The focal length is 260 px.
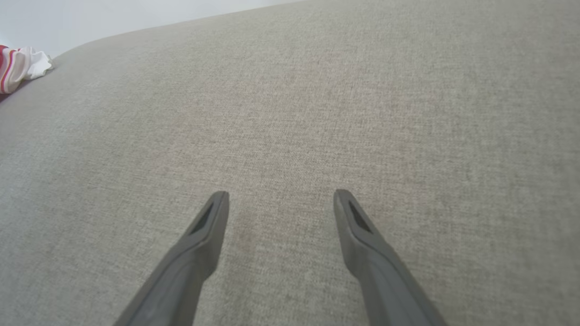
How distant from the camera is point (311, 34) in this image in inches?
8.70

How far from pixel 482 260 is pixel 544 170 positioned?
0.048 m

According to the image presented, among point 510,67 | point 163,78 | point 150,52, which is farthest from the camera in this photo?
point 150,52

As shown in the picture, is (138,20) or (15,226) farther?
(138,20)

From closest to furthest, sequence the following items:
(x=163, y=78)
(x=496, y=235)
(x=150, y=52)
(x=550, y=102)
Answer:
(x=496, y=235) → (x=550, y=102) → (x=163, y=78) → (x=150, y=52)

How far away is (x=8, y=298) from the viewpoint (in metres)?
0.132

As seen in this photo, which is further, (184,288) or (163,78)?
(163,78)

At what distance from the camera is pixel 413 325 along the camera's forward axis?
0.187 ft

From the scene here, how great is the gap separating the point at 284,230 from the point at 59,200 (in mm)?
158

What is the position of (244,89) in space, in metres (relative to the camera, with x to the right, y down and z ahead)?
(-0.031, -0.050, 0.188)

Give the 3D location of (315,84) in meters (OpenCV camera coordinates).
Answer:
(0.016, -0.048, 0.171)

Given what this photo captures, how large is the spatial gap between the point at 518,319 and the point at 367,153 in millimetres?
82

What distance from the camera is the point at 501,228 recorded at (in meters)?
0.091

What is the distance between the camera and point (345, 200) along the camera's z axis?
101 mm

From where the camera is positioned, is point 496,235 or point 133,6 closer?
point 496,235

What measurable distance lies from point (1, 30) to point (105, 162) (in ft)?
3.550

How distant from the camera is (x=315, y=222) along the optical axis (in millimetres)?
110

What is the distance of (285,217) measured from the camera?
11.5cm

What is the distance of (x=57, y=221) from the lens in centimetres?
15.6

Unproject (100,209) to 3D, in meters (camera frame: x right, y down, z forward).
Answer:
(-0.110, 0.027, 0.150)

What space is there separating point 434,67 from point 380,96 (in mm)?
37

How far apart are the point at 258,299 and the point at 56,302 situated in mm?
109

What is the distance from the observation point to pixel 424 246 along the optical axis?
3.69 inches
